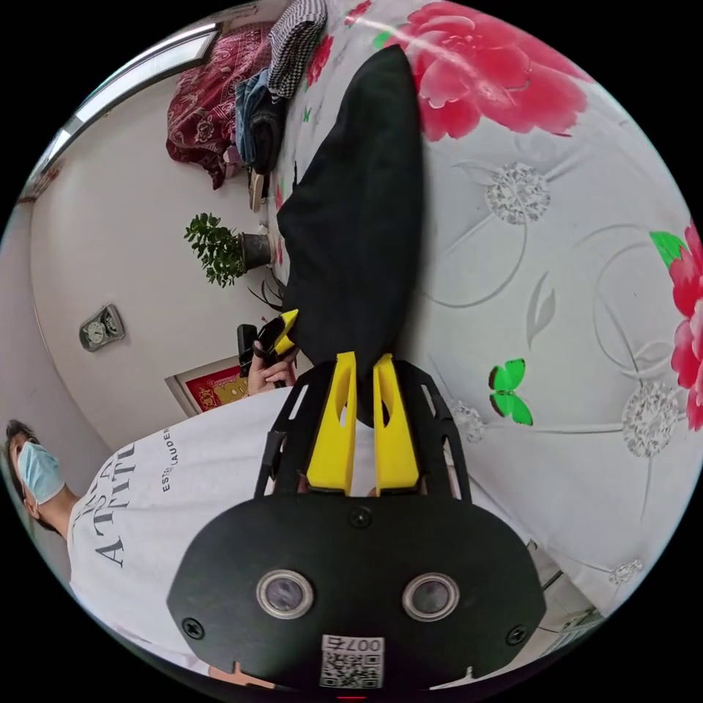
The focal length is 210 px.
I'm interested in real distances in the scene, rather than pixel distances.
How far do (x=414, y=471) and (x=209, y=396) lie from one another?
206.9cm

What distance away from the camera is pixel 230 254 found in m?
0.785

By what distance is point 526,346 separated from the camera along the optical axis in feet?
0.259

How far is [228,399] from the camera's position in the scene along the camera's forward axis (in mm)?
1689

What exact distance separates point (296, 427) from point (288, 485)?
24 millimetres

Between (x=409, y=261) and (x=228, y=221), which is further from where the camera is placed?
(x=228, y=221)

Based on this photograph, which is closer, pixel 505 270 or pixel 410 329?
pixel 505 270

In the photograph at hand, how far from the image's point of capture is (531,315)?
7.3 cm

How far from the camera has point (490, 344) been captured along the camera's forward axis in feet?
0.322

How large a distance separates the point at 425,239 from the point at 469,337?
0.226 ft

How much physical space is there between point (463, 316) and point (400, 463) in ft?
0.298

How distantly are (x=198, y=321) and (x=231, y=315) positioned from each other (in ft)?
0.833

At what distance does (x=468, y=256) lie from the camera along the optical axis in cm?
9.5

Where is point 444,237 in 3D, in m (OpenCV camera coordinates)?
(0.055, -0.074, 0.104)

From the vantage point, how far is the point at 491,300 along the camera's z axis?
91 mm

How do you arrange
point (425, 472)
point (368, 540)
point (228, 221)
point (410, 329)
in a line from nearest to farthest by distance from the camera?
point (368, 540) < point (425, 472) < point (410, 329) < point (228, 221)

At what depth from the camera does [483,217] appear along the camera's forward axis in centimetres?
7.7

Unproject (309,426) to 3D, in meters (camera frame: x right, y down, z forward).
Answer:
(-0.017, 0.026, 0.078)

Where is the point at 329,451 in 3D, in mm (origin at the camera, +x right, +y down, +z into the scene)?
(-8, 32, 69)

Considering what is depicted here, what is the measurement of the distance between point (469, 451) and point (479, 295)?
11.0 cm

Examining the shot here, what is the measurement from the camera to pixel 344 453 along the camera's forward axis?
68 mm

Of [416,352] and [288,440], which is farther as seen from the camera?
[416,352]

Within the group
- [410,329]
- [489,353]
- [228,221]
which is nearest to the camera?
[489,353]
